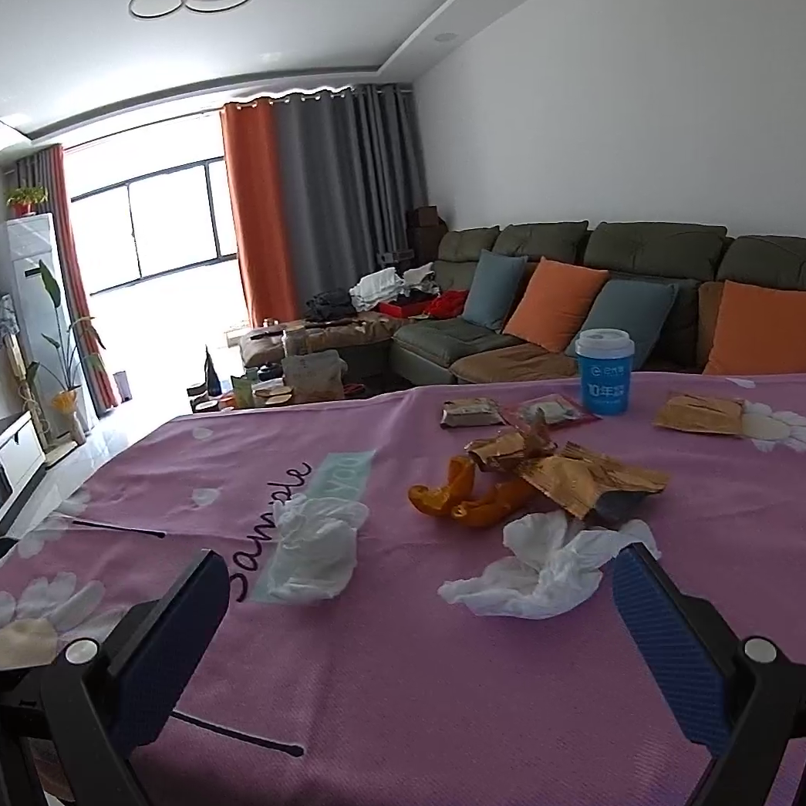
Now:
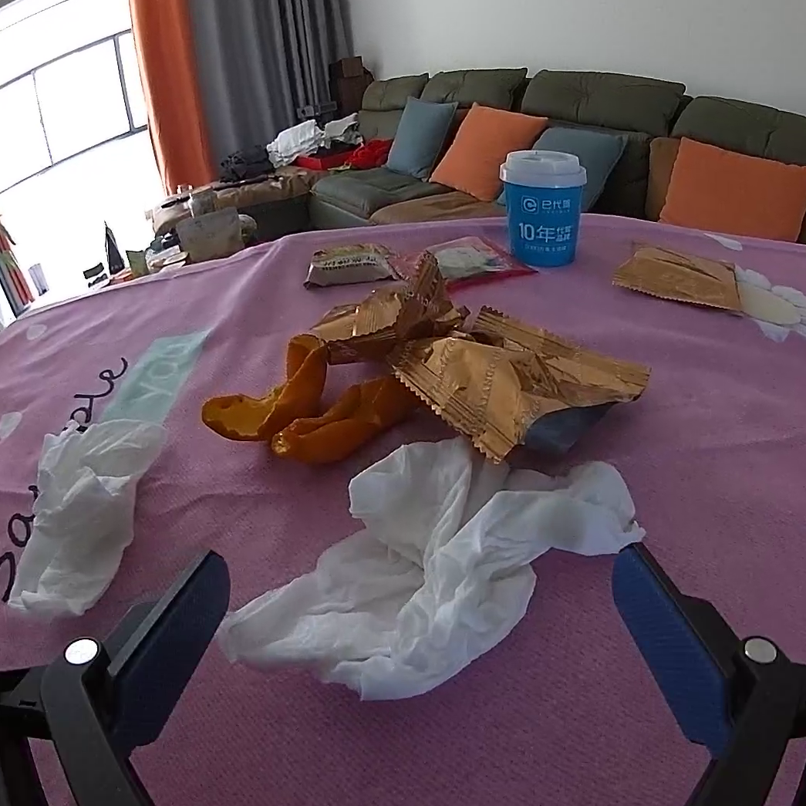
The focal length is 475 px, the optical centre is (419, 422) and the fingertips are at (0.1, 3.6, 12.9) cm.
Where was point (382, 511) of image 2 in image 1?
[520, 543]
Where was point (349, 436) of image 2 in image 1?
[493, 512]
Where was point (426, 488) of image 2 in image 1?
[542, 535]
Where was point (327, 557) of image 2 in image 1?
[489, 568]
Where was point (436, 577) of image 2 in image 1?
[554, 562]
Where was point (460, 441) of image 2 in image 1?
[559, 512]
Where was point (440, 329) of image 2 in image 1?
[545, 453]
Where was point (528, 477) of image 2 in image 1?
[598, 528]
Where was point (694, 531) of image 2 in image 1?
[694, 557]
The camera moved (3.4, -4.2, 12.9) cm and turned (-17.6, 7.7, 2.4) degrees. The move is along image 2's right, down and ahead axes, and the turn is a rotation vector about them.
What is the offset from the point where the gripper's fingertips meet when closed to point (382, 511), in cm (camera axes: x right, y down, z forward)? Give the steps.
Match in image 1: (520, 543)
Lens distortion: small
Corrected for the turn = (520, 543) rotated by (17.6, -7.7, -2.4) degrees = (454, 391)
Parallax in y = 391 - 511 = -120 px
Pixels from centre = 391 - 422 = -31 px
Depth = (focal length × move down - pixels from centre × move ahead) / parallax = (475 × (-4.2) - (-31) × 12.9) / (-120) = (-1995 - (-399.9)) / (-120) = -1595.1 / (-120) = 13.3 cm
Right of the camera = (x - centre x) × depth / focal length = (382 - 419) × 13.3 / 475 = -1.0 cm
Down from the camera = (y - centre y) × depth / focal length = (511 - 422) × 13.3 / 475 = 2.5 cm
From the fingertips = (right, down, depth) - fingertips = (-1.0, 2.5, 13.3) - (0.1, 3.6, 12.9) = (-1.1, -1.1, 0.4) cm
Between the fingers? maybe
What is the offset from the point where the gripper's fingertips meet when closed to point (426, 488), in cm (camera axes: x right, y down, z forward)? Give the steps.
Match in image 1: (542, 535)
Lens distortion: too large to triangulate
Depth ≈ 14.4 cm
Right of the camera = (x - centre x) × depth / focal length = (426 - 419) × 14.4 / 475 = 0.2 cm
Down from the camera = (y - centre y) × depth / focal length = (488 - 422) × 14.4 / 475 = 2.0 cm
From the fingertips = (right, down, depth) - fingertips = (0.2, 2.0, 14.4) - (0.1, 3.6, 12.9) = (0.1, -1.6, 1.5) cm
Between the fingers? no
